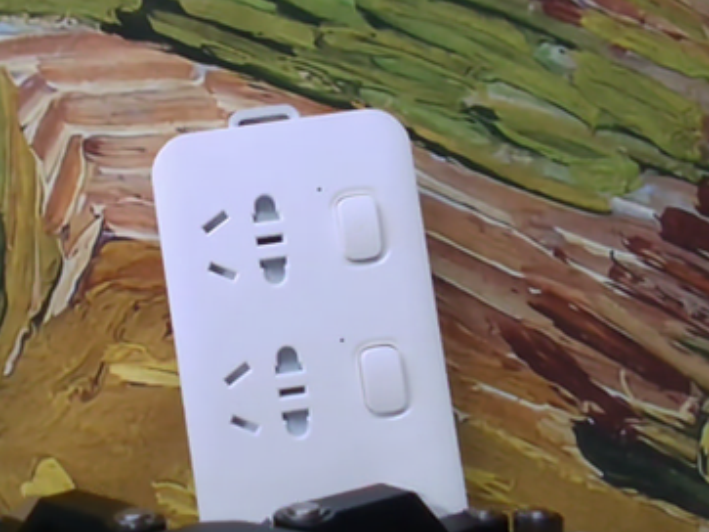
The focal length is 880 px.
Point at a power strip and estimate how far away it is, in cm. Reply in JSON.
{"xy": [288, 196], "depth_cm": 23.7}
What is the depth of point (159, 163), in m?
0.237
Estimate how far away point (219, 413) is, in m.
0.234
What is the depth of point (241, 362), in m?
0.235
